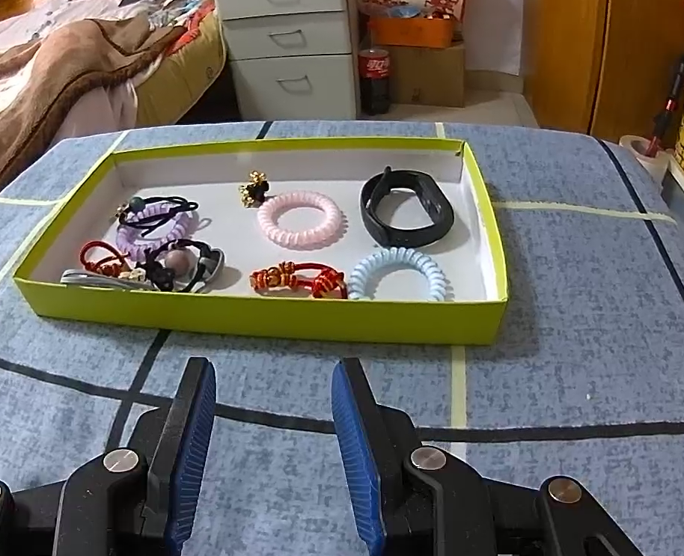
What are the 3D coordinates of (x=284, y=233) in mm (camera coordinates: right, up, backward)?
(-34, 27, -274)

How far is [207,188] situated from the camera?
0.330 metres

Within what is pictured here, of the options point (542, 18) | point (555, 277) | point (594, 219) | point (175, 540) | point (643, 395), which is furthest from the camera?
point (542, 18)

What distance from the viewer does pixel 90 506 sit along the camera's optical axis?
0.061 m

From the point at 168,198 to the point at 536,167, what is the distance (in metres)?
0.280

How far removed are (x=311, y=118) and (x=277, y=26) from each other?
318mm

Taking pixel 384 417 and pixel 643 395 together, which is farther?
pixel 643 395

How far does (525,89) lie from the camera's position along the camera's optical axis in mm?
1551

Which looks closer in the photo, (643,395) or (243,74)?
(643,395)

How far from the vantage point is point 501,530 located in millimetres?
71

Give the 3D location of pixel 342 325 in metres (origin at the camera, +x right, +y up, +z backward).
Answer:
(0.000, -0.022, -0.216)

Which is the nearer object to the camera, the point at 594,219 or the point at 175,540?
the point at 175,540

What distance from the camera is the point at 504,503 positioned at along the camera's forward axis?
0.077 metres

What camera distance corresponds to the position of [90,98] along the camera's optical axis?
722mm

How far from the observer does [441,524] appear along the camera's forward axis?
0.067 metres

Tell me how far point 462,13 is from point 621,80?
0.726m

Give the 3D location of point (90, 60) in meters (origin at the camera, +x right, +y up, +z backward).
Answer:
(-0.499, 0.447, -0.761)

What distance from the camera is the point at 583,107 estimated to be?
0.925m

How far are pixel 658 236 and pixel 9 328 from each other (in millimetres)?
439

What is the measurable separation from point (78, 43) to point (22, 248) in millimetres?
746

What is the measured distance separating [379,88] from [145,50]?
76.3 cm

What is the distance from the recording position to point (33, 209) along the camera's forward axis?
333mm

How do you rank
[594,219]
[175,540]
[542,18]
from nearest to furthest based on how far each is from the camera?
[175,540] → [594,219] → [542,18]
